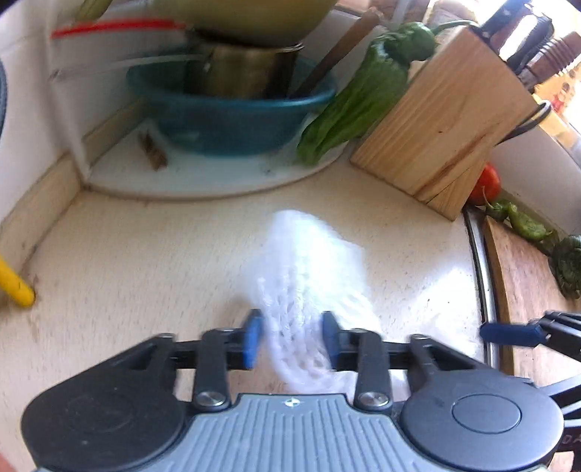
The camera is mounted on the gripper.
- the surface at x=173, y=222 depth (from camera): 0.221 m
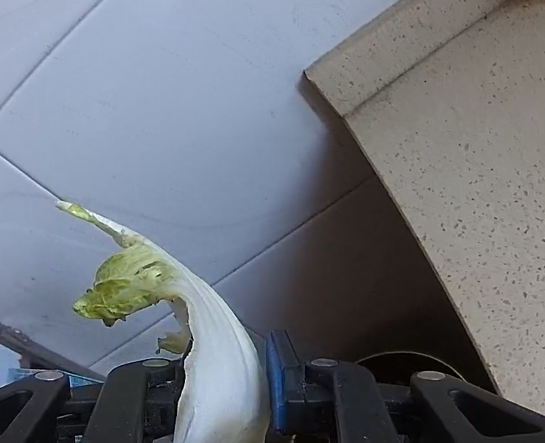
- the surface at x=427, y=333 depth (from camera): 0.575 m
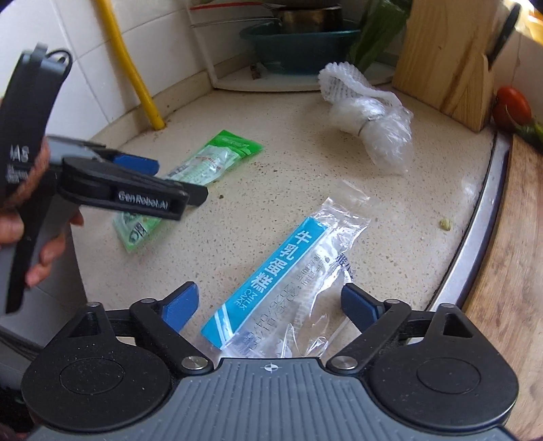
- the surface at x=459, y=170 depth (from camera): 0.208 m
